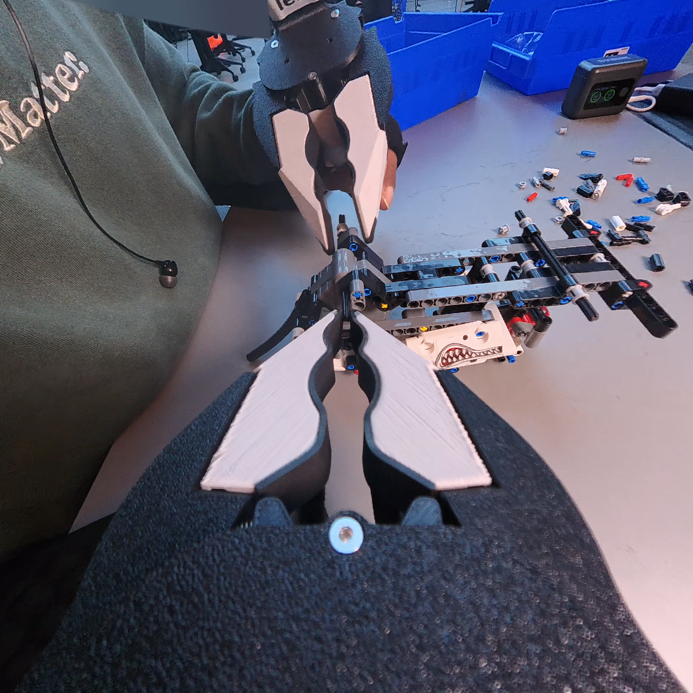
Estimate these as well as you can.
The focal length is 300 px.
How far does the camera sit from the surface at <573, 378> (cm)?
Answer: About 20.2 cm
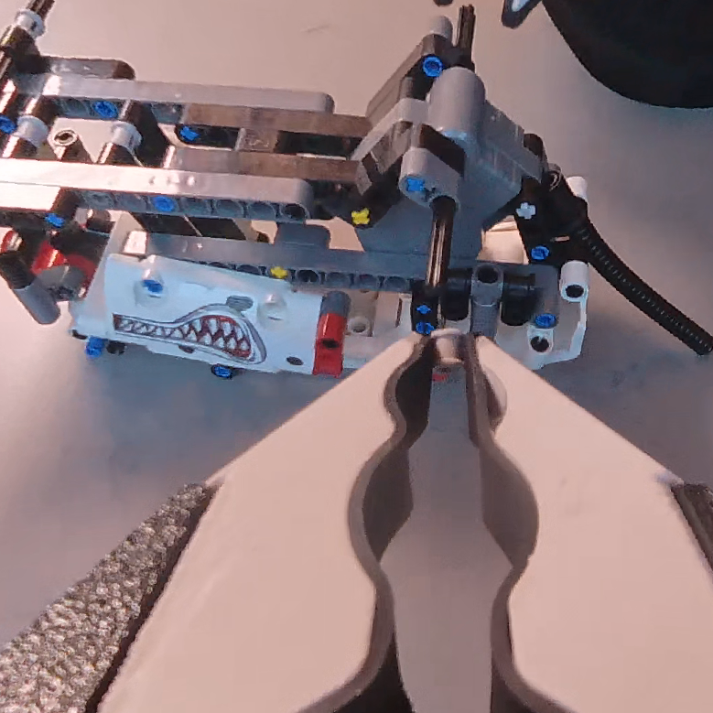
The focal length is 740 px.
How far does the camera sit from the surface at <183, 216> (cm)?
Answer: About 19.5 cm
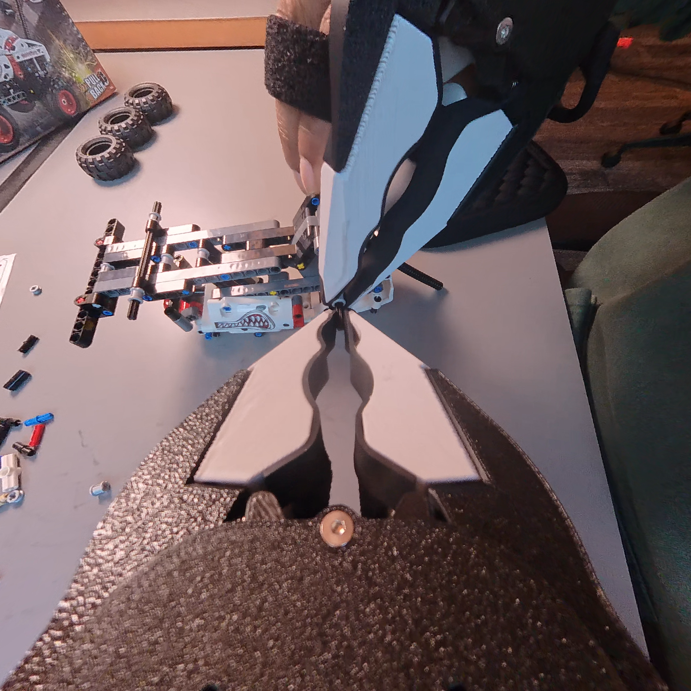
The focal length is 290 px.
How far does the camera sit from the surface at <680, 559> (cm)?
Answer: About 13.9 cm
